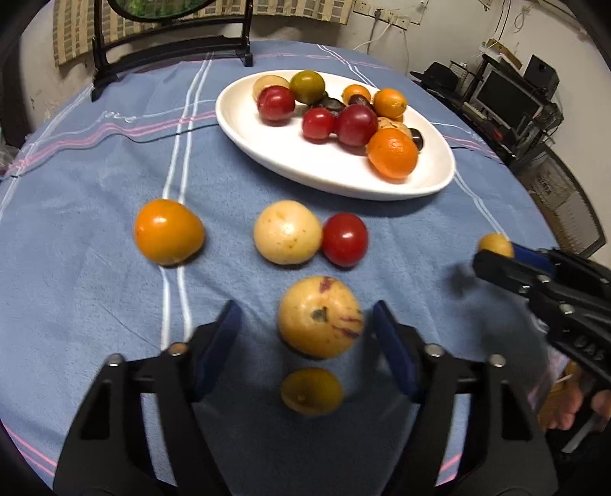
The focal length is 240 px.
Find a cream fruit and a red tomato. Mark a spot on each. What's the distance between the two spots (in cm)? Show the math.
Cream fruit: pixel (286, 232), depth ≈ 12.0 cm
Red tomato: pixel (344, 239), depth ≈ 13.0 cm
Gap across the image ≈ 3.1 cm
Depth gap = 13.0 − 12.0 = 1.0 cm
Distance = √(gap across the image² + depth gap²) = √(3.1² + 1.0²) = 3.3 cm
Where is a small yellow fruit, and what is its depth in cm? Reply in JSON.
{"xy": [311, 390], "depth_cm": 8.8}
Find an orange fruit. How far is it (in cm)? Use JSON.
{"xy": [167, 231], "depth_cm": 10.6}
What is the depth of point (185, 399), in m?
0.048
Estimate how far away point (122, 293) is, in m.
0.108
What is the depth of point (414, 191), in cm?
15.1
